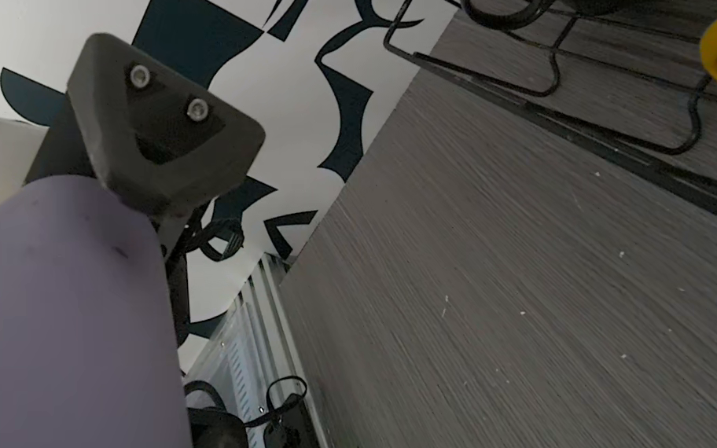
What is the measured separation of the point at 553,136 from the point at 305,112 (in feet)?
0.909

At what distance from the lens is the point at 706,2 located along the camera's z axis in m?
0.388

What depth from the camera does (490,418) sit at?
0.417 m

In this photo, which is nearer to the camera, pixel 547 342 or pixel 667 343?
pixel 667 343

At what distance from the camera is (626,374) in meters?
0.365

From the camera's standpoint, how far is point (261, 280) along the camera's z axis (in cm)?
69.7

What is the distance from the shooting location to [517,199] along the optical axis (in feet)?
1.483

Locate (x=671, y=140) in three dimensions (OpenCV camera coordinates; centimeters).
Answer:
(17.6, -5.0, 38.0)

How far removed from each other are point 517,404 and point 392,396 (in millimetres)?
113

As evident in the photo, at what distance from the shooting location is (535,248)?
0.429 metres

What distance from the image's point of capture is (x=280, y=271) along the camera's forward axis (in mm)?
700

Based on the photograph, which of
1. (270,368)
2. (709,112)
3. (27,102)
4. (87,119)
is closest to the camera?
(87,119)

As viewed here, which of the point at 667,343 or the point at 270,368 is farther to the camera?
the point at 270,368

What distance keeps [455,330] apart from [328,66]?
0.992 feet

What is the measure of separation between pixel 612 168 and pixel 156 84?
33.1 cm

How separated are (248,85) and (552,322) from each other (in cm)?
36.4

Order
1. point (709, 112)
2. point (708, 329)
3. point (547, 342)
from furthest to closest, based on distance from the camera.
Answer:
point (547, 342) > point (709, 112) > point (708, 329)

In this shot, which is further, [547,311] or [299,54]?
[299,54]

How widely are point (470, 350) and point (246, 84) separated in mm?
337

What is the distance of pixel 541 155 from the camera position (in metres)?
0.449

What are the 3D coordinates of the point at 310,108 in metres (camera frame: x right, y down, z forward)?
(-0.060, -0.128, 0.625)

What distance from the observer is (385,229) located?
1.829ft

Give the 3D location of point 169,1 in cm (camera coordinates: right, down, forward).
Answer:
(-19.5, -21.7, 50.6)
